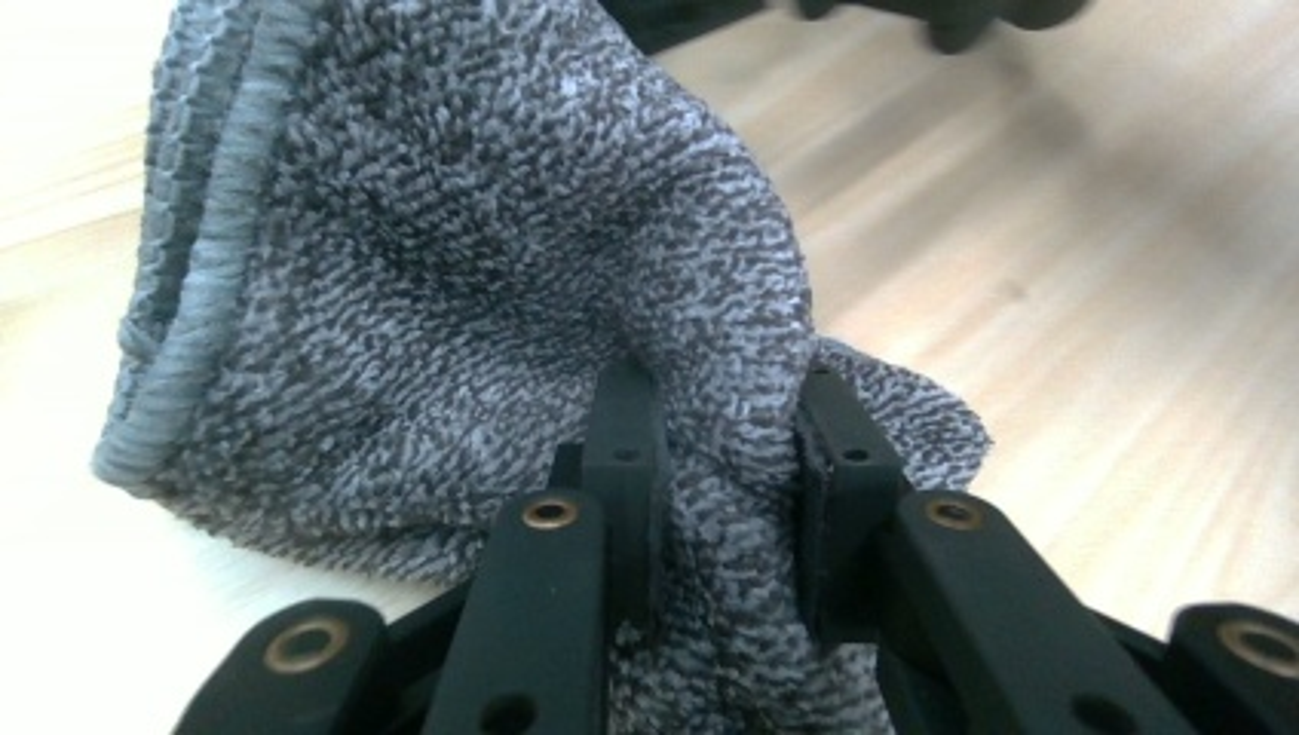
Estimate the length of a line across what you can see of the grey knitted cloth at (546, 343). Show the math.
Real span ≈ 7.4 cm
Edge pixels: (428, 580), (676, 84)
Apparent span = sqrt((676 - 428)^2 + (580 - 84)^2) = 555 px
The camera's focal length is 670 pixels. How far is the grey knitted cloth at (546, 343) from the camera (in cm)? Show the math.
Depth = focal length * real span / apparent span = 670 * 7.4 / 555 = 8.9 cm
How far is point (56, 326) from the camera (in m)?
0.113
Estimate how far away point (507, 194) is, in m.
0.084
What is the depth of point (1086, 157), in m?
0.183
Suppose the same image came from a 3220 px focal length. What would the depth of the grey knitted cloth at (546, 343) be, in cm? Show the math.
Depth = focal length * real span / apparent span = 3220 * 7.4 / 555 = 42.9 cm
